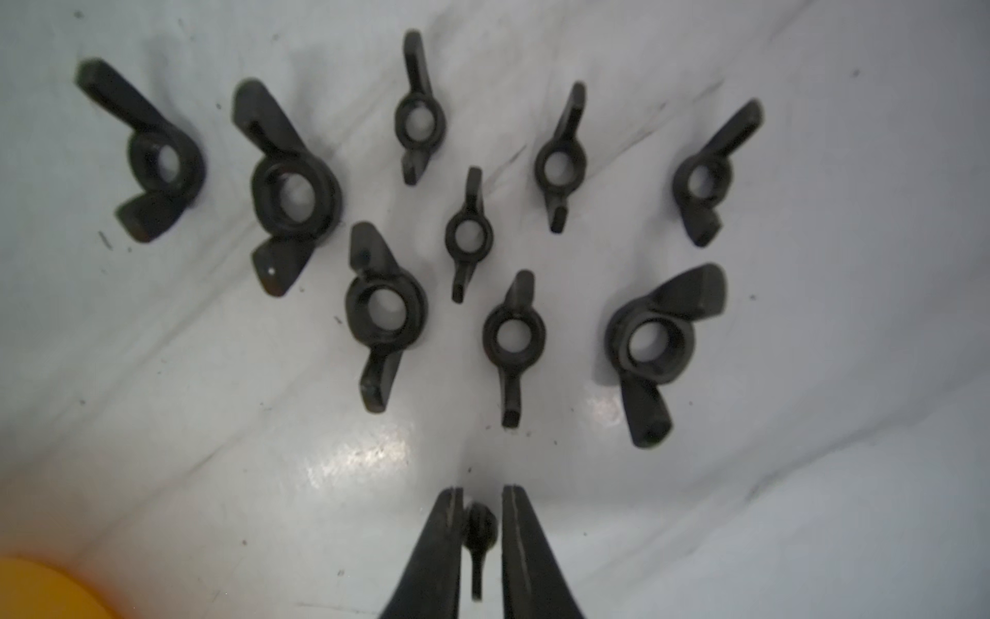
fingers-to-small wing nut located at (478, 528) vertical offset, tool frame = Down: 0.3in.
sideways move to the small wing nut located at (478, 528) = Left: 0.1in.
